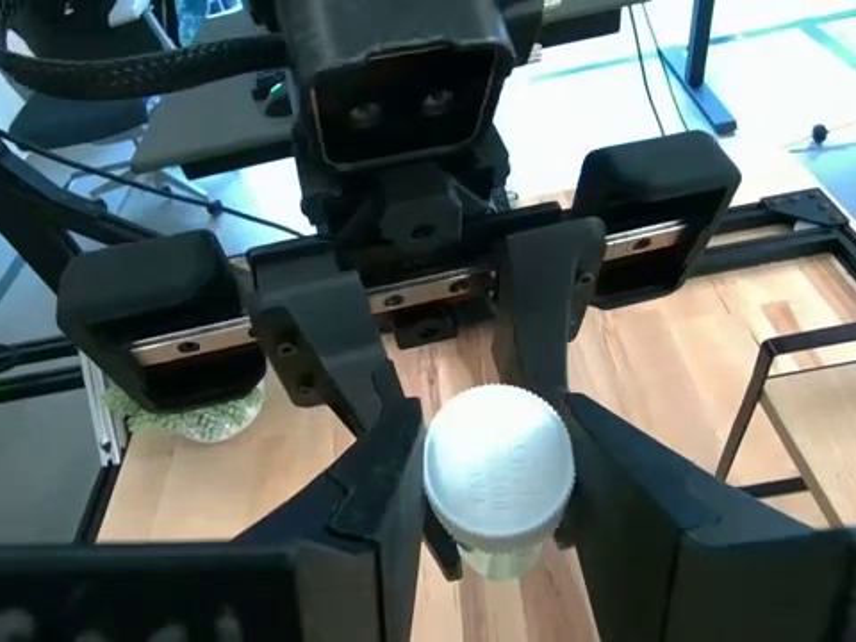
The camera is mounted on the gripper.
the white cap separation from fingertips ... 1.6 cm
